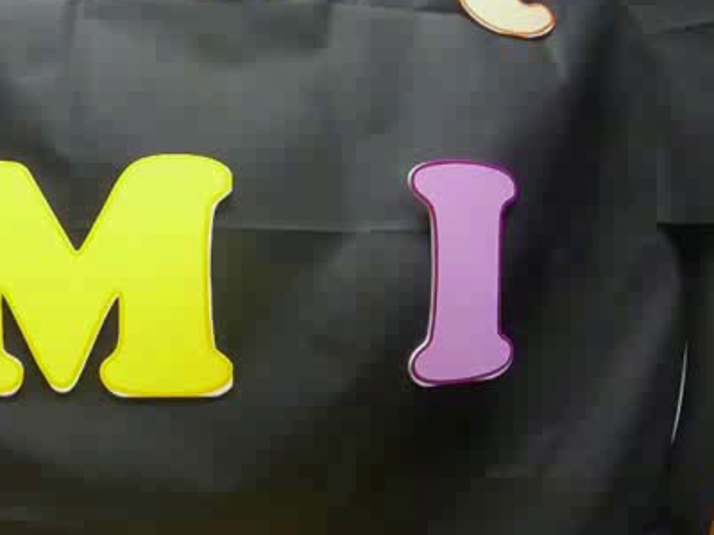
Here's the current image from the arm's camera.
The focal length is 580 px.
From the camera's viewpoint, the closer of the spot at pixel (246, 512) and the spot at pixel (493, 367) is the spot at pixel (246, 512).
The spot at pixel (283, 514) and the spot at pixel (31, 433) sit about twelve inches from each other.
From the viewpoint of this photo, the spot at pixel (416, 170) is twenty-five inches away.
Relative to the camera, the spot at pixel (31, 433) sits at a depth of nineteen inches.
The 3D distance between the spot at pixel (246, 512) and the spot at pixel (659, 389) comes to twenty-three inches.
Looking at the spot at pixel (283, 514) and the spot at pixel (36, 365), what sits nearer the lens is the spot at pixel (36, 365).
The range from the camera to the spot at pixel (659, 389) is twenty-eight inches.
